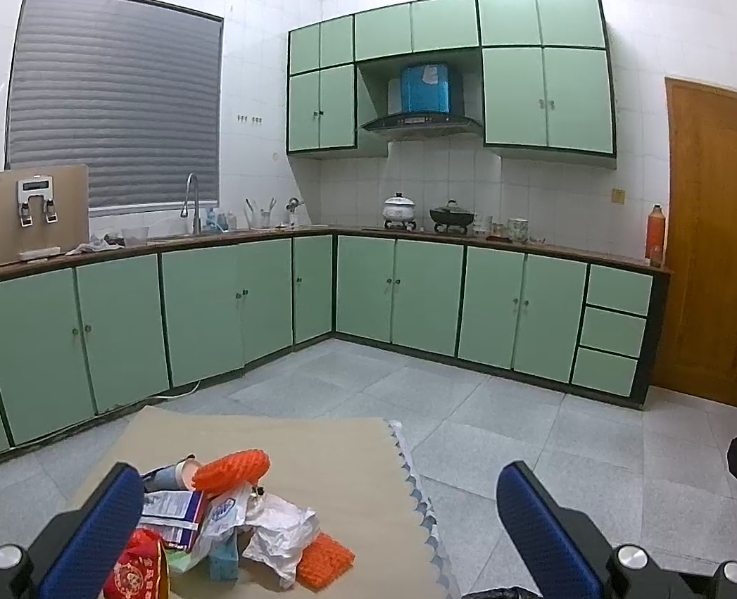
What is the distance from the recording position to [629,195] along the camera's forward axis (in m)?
2.413

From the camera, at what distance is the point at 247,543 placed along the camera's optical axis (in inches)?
18.97

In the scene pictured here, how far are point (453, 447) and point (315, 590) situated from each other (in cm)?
139.9

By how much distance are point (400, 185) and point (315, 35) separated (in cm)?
139.7

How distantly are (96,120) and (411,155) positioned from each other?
2.197m

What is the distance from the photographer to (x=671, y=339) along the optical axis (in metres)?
2.372

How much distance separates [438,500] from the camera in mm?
1374

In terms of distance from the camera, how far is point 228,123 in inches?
107.87

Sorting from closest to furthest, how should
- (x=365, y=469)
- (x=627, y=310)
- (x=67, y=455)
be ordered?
1. (x=365, y=469)
2. (x=67, y=455)
3. (x=627, y=310)

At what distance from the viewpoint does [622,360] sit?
2106 mm

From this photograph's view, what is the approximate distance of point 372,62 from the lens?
2.772 meters

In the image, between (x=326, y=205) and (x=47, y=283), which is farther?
(x=326, y=205)

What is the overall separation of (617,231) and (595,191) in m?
0.298

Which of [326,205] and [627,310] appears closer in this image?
[627,310]

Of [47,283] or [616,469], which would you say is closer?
[47,283]

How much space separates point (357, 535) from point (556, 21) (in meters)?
2.795

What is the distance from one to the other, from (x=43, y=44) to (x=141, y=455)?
7.507 feet

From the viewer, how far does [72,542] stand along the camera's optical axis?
2.64 inches

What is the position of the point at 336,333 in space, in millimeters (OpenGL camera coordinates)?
(-236, -246, -3156)

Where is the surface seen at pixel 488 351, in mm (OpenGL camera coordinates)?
(730, -302, -2548)

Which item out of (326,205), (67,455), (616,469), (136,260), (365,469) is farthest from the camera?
(326,205)

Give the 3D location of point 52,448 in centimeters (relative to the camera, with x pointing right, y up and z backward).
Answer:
(-135.0, -61.2, -141.0)

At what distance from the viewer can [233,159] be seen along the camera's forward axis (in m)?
2.827
